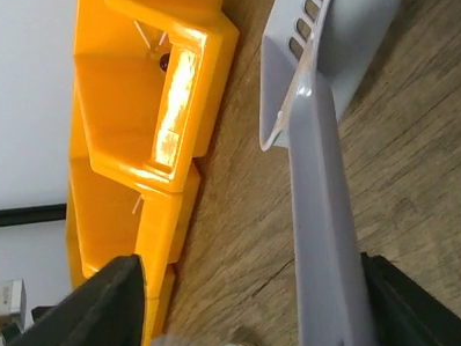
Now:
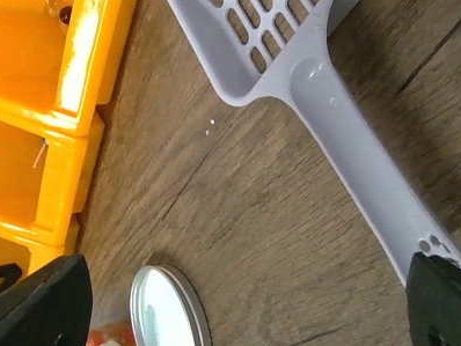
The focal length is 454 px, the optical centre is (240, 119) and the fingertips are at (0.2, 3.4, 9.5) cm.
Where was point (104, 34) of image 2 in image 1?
[200, 89]
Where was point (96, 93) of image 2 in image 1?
[191, 149]
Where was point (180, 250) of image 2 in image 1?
[269, 337]
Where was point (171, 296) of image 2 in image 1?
out of view
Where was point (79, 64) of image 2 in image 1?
[174, 119]
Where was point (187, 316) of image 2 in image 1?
out of view
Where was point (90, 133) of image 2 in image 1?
[185, 188]
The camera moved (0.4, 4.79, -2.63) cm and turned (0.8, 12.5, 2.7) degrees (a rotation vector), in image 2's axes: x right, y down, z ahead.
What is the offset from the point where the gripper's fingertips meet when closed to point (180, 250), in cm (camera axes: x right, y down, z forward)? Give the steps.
Same point in image 1: (269, 337)
Lens distortion: small
Corrected for the turn = (269, 337) rotated by (-0.8, -12.5, -2.7) degrees = (180, 347)
Parallax in y = 347 − 250 = 97 px
Pixels from centre = 347 − 119 = 228 px
Depth = (focal length × move down − pixels from centre × move ahead) / parallax = (454 × 4.79 − 228 × (-2.63)) / 97 = (2174.66 − (-599.64)) / 97 = 2774.3 / 97 = 28.6 cm
Right of the camera = (x − centre x) × depth / focal length = (180 − 240) × 28.6 / 454 = -3.8 cm
Down from the camera = (y − centre y) × depth / focal length = (250 − 119) × 28.6 / 454 = 8.3 cm
From the fingertips = (right, down, depth) − fingertips = (-3.8, 8.3, 28.6) − (0.2, 3.4, 9.5) = (-4.0, 4.9, 19.1) cm
Between the fingers? no
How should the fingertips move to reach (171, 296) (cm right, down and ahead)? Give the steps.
Same point in image 1: out of view, so can't triangulate
Depth ≈ 28.5 cm
Right of the camera ≈ -4.4 cm
Down from the camera ≈ 11.3 cm
From the fingertips = (right, down, depth) − fingertips = (-4.4, 11.3, 28.5) − (0.2, 3.4, 9.5) = (-4.6, 7.9, 19.0) cm
Between the fingers? no
